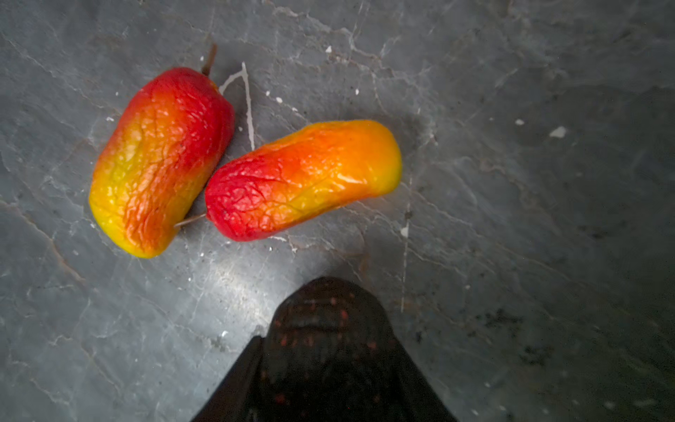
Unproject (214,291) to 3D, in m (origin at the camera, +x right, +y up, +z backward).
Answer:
(-0.060, -0.041, -0.128)

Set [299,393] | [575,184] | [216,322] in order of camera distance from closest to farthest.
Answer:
[299,393]
[575,184]
[216,322]

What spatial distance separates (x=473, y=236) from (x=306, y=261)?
0.261 feet

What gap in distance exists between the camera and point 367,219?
11.6 cm

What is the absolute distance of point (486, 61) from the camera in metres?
0.109

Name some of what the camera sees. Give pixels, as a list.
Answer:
- blackish fruit (326, 317)

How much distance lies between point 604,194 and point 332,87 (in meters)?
0.128

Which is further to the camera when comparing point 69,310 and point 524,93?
point 69,310

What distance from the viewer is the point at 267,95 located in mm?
124

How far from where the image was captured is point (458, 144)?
11.0cm

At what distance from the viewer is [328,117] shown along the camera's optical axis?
0.119 m

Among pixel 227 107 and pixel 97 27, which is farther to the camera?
pixel 97 27

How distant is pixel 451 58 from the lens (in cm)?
11.1

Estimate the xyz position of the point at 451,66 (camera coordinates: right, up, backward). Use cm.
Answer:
(5.8, 6.2, -11.1)

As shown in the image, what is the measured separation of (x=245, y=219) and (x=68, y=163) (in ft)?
0.458

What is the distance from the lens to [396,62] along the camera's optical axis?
0.115m

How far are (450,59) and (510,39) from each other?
0.026 m

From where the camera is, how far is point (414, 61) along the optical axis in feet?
0.372
